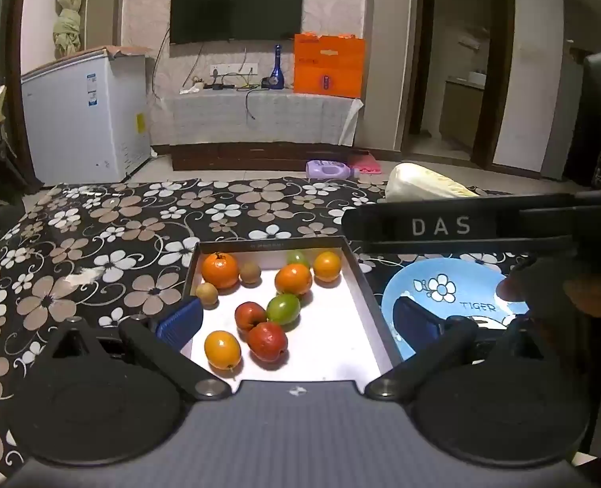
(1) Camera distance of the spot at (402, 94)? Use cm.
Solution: About 196.2 centimetres from the camera.
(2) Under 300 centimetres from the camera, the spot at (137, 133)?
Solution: yes
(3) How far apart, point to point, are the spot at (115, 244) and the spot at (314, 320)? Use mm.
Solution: Roughly 309 millimetres in a straight line.
